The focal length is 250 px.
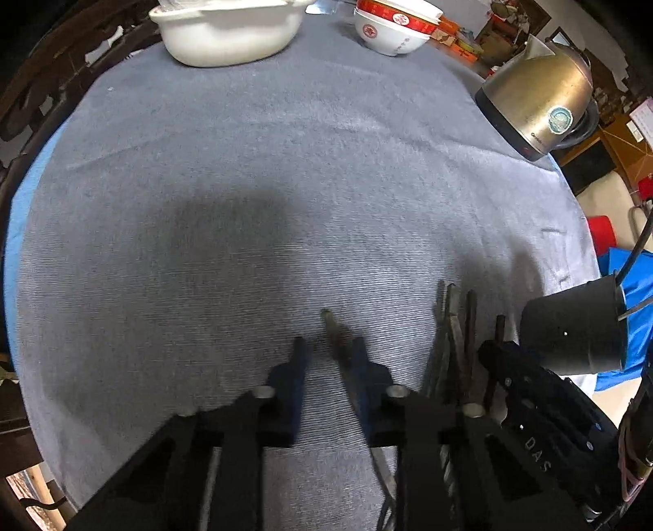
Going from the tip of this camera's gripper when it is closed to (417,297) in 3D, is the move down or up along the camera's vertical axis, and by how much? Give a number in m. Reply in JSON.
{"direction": "up", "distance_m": 0.024}

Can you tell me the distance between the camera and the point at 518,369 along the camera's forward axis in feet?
0.359

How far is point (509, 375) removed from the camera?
11.2 centimetres

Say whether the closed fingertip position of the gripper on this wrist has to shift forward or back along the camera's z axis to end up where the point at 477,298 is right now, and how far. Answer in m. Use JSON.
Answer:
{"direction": "forward", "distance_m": 0.031}

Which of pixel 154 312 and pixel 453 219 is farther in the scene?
pixel 453 219

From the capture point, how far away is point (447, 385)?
0.136 m

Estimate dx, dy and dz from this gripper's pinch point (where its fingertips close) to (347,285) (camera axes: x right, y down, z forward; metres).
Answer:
(0.012, -0.032, 0.011)

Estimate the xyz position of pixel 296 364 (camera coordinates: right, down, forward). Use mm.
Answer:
(-12, 35, 99)

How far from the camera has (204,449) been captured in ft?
0.194

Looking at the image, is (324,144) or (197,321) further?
(324,144)

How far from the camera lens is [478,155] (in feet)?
0.707

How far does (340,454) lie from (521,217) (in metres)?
0.283

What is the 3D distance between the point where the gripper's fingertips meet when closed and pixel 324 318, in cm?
1.5

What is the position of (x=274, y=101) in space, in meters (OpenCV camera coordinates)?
(-0.043, -0.149, 0.168)

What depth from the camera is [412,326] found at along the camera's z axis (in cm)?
14.3

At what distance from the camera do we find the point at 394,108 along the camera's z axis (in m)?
0.199

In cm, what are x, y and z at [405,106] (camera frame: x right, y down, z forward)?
(8.2, -18.0, 20.5)

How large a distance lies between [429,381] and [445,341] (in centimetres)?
2.7

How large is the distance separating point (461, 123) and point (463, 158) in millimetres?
76

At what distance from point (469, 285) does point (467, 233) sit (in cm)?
4.3

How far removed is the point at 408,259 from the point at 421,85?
261 mm

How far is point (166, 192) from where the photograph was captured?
0.422 ft

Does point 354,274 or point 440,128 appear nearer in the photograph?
point 354,274

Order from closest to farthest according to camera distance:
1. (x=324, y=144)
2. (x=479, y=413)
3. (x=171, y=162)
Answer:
(x=479, y=413)
(x=171, y=162)
(x=324, y=144)

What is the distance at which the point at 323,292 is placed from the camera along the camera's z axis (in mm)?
137

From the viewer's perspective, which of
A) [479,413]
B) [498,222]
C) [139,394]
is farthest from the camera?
[498,222]

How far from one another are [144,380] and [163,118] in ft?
0.634
